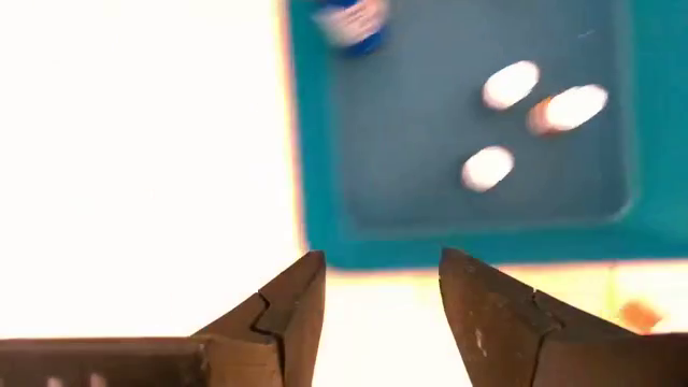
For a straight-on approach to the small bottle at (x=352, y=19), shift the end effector 1 centimeter to the left and 8 centimeters up.
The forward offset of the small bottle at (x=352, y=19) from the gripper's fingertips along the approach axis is 9 centimeters.
